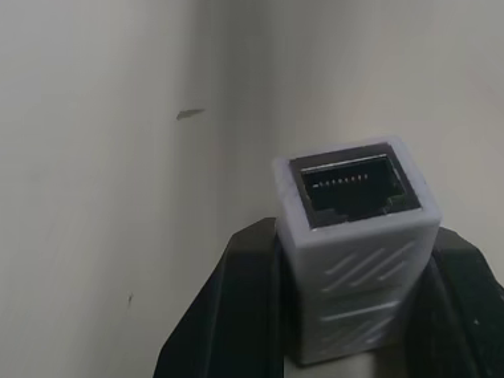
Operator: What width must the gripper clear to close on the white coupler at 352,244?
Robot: 0.021 m
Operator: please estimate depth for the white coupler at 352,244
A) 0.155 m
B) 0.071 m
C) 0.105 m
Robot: B)
